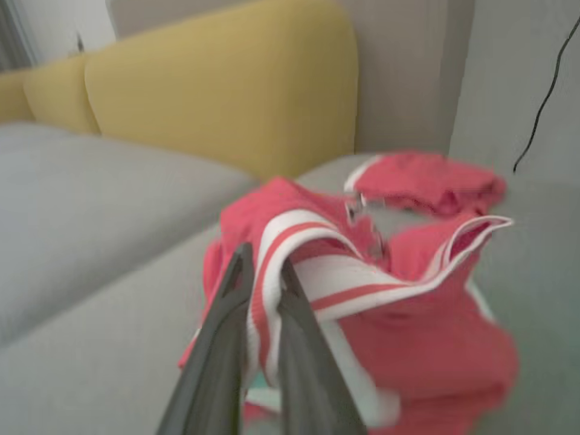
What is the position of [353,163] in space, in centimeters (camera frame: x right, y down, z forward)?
(12.8, -10.9, 62.0)

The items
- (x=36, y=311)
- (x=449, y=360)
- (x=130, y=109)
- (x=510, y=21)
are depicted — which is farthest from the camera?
(x=130, y=109)

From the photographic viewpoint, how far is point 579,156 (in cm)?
82.2

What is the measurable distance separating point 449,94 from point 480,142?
22.6 cm

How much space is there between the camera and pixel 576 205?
1.364 ft

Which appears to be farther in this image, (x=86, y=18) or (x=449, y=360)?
(x=86, y=18)

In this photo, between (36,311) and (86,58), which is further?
(86,58)

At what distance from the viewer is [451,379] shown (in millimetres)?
159

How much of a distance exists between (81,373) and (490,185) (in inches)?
19.21

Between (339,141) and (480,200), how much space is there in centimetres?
46.4

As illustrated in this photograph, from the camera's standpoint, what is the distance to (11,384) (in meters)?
0.199

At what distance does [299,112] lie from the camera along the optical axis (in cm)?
64.5

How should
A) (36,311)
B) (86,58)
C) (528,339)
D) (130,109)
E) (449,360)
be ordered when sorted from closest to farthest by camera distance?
(449,360), (528,339), (36,311), (130,109), (86,58)

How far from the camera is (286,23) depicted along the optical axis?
0.589 metres

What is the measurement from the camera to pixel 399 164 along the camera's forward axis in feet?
1.435

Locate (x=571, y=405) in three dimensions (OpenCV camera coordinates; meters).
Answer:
(0.179, 0.119, 0.188)

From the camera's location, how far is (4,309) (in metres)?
0.342

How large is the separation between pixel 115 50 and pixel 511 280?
4.188ft

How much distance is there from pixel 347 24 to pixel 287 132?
0.293m

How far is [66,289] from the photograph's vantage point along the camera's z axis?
0.381 metres

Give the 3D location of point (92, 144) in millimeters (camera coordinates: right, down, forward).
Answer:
(-709, -267, 999)

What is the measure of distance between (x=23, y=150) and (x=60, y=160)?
0.349 metres

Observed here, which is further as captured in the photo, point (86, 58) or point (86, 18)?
point (86, 18)
